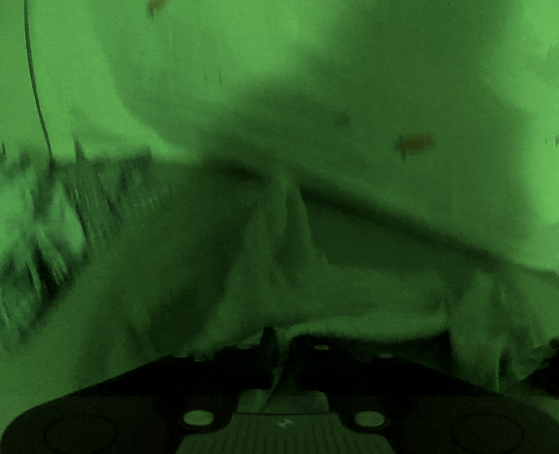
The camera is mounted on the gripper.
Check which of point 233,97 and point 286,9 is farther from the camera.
point 233,97
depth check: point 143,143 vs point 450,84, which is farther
point 143,143
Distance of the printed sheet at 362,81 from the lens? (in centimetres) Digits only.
39.2
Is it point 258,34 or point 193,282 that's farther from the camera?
point 258,34
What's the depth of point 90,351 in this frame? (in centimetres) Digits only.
20.7
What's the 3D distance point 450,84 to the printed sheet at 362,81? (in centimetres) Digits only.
14.2
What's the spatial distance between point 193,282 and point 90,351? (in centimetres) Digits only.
13.2
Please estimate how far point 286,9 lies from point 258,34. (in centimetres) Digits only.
5.9
